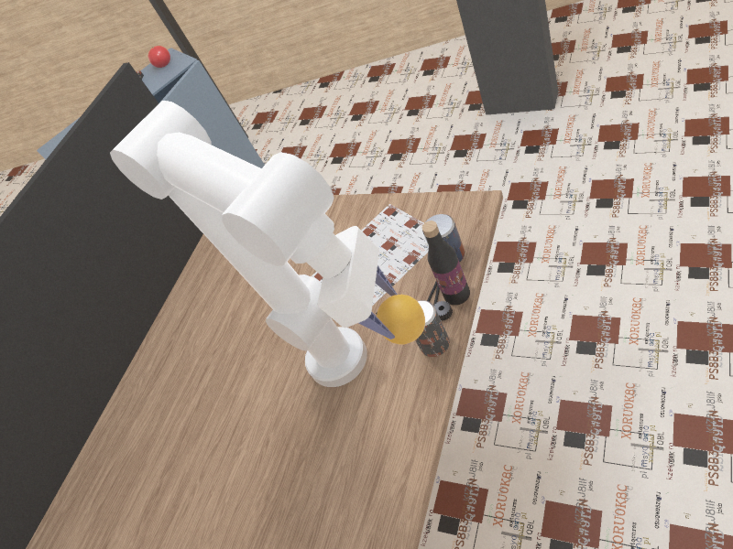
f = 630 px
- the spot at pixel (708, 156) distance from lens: 2.44m.
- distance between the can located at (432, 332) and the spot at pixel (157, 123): 0.64m.
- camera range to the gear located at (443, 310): 1.36m.
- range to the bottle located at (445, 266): 1.28m.
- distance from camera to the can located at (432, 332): 1.25m.
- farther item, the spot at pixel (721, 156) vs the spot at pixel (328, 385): The spot at pixel (721, 156).
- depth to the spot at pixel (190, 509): 1.30m.
